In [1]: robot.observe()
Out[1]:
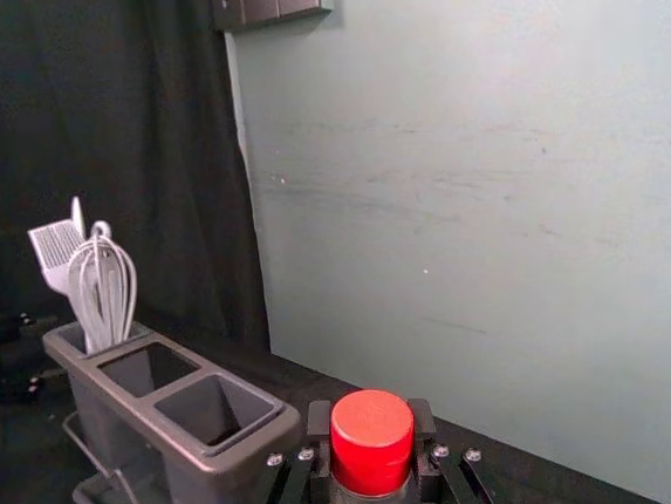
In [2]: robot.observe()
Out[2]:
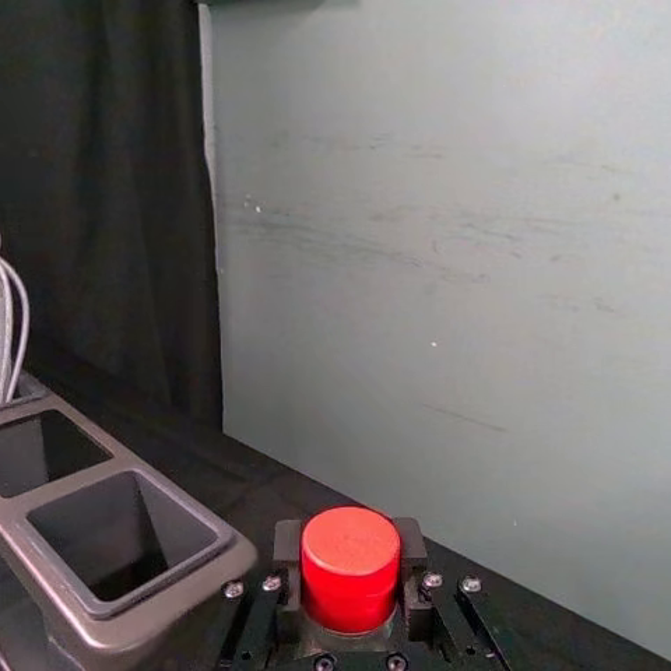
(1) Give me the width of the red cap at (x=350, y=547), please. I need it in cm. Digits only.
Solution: 2.4
